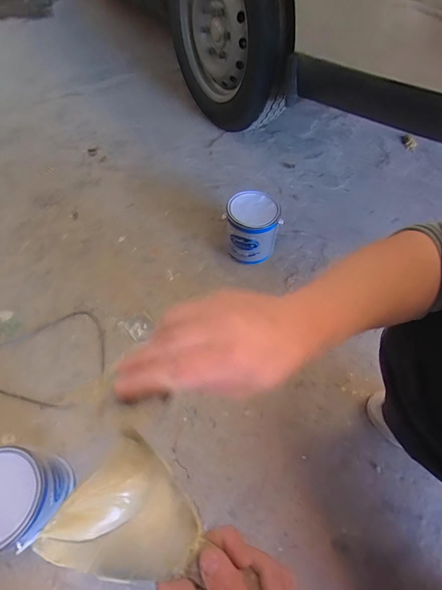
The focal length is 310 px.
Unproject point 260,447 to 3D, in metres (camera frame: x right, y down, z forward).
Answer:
(0.088, 0.341, 0.692)

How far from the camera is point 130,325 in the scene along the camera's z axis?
85.0cm

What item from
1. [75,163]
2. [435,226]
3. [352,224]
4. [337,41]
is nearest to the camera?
[435,226]

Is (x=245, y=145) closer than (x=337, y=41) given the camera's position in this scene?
No

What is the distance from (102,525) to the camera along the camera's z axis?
214 mm

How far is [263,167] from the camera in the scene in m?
1.25

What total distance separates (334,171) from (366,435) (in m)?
1.00

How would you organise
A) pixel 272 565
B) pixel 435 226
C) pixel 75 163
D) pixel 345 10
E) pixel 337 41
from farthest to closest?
pixel 75 163 → pixel 337 41 → pixel 345 10 → pixel 435 226 → pixel 272 565

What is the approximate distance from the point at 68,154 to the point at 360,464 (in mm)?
1470

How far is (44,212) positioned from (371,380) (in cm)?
118.4

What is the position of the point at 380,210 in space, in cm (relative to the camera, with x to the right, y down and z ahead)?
(58.7, -31.1, 113.9)

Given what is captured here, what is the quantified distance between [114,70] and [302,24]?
4.338 feet

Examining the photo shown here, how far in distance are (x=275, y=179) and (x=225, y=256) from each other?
0.44 m

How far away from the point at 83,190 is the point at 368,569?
1.34 metres

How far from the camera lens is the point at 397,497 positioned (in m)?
0.65

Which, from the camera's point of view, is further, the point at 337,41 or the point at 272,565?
the point at 337,41

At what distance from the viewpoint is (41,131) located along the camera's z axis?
4.433 feet

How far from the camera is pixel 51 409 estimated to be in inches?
28.91

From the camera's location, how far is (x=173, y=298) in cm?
91.8

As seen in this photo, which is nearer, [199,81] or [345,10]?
[345,10]

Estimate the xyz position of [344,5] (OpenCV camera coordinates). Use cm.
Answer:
(23.7, -55.5, 59.3)

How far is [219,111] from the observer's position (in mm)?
1335

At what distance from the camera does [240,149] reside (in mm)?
1294
